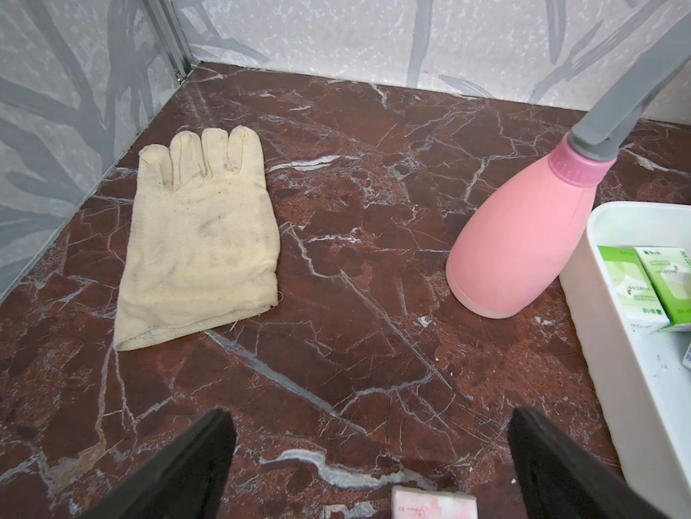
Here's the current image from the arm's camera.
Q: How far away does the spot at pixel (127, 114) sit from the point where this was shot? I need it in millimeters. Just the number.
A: 454
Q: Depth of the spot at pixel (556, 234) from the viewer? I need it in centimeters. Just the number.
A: 17.7
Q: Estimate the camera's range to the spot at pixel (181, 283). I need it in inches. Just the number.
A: 11.0
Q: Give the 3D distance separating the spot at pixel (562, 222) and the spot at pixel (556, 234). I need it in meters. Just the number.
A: 0.009
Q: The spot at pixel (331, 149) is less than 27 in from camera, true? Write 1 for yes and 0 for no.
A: 1
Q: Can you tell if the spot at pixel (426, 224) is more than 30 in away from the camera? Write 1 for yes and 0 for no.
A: 0
